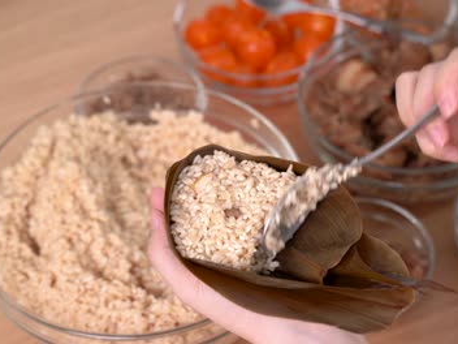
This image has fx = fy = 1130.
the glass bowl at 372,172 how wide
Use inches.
Roughly 5.0 in.
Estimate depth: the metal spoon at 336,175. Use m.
Roughly 0.643 m.
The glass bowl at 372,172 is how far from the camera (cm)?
Roughly 78.9 cm.
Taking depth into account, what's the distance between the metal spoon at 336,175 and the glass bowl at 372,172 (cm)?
Roughly 14.9 cm.
